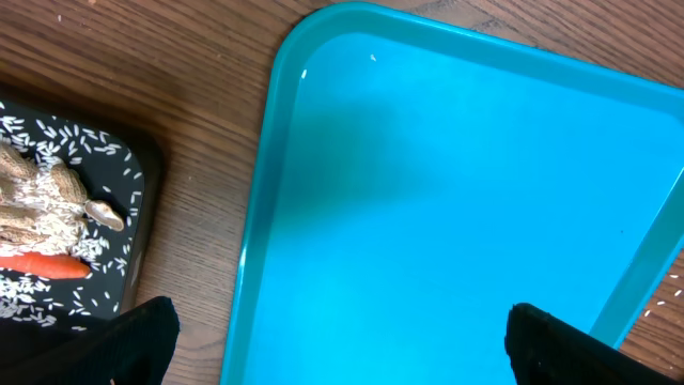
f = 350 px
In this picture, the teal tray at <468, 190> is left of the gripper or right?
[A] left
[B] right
B
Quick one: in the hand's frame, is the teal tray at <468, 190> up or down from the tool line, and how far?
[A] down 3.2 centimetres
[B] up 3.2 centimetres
A
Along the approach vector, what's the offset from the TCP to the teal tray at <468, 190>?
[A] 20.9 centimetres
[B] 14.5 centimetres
B
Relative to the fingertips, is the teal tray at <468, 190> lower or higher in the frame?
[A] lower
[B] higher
B
